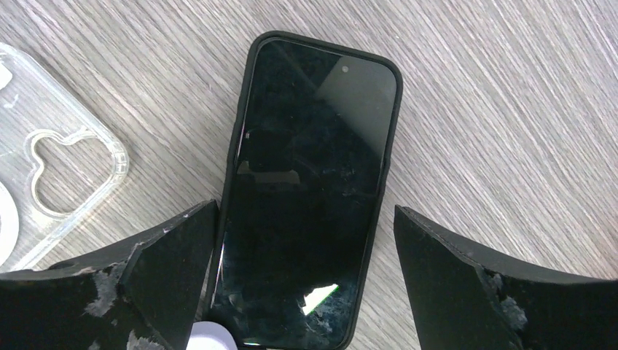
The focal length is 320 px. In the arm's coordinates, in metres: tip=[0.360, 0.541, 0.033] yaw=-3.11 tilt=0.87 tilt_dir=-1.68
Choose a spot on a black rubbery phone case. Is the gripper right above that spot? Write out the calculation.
Black rubbery phone case: pixel (314, 43)
Spot straight below the gripper: (302, 210)
Offset right in the image ≈ 0.005 m
Offset up in the image ≈ 0.080 m
Image right, in the arm's axes = (cos(yaw), sin(yaw)) = (cos(-3.11), sin(-3.11)) = (-1.000, -0.032)
Image up, in the arm's axes = (-sin(yaw), cos(yaw)) = (0.032, -1.000)
Move = offset right · image right + offset up · image up = 0.005 · (-1.000, -0.032) + 0.080 · (0.032, -1.000) = (-0.002, -0.080) m
New position = tip + move = (0.360, 0.541) + (-0.002, -0.080) = (0.358, 0.461) m
Distance to move = √((-0.002)² + (-0.080)²) = 0.080 m
Lined up (within 0.02 m)? 0.080 ≥ 0.02, so no
